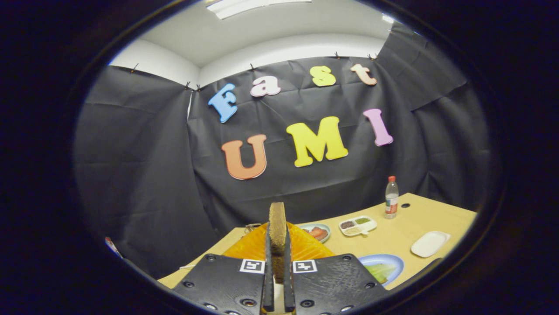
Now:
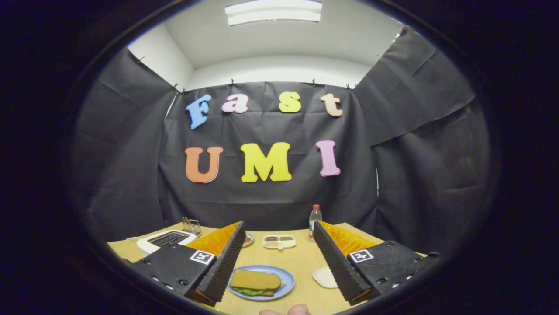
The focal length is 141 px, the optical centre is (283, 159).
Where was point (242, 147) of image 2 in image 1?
[287, 129]
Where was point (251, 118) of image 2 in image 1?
[288, 98]
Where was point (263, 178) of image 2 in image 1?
[319, 159]
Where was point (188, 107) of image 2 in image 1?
[210, 102]
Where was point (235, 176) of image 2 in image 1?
[287, 162]
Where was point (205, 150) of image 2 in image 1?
[245, 142]
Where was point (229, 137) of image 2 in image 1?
[269, 121]
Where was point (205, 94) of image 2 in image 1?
[226, 84]
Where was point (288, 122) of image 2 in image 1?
[329, 96]
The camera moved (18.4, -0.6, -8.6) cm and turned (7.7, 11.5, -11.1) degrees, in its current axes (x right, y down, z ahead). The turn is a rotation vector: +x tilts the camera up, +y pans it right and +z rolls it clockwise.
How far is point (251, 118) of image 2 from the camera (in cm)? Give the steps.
Same point in image 1: (288, 98)
Lens distortion: too large to triangulate
Depth ~ 104.7 cm
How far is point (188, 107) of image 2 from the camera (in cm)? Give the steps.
Same point in image 1: (210, 102)
Lens distortion: too large to triangulate
Depth ~ 96.8 cm
